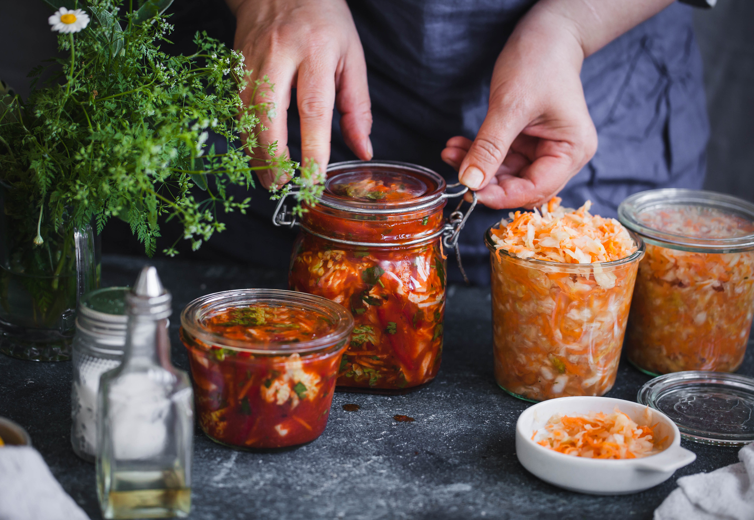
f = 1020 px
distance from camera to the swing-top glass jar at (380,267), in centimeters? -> roughly 69.1 centimeters
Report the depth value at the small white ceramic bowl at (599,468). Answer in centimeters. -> roughly 61.0 centimeters
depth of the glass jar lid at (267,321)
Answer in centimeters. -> roughly 65.9 centimeters
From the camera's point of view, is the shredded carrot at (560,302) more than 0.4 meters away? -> yep
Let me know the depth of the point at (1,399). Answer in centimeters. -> roughly 69.1 centimeters
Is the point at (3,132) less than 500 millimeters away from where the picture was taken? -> nope
